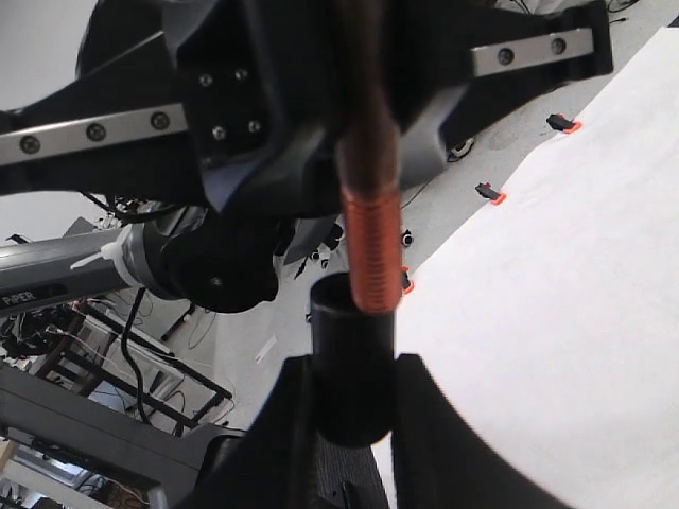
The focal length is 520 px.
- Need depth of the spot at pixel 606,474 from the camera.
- 0.36 meters.
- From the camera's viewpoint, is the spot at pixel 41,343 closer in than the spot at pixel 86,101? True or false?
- False.
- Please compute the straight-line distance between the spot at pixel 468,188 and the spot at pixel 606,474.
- 1.92 meters.
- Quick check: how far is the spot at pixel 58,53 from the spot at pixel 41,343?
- 1.94 meters.
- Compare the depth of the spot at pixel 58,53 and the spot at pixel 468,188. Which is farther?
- The spot at pixel 58,53.
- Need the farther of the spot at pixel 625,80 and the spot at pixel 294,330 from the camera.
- The spot at pixel 294,330.
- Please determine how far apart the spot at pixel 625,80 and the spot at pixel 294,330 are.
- 2.12 meters.
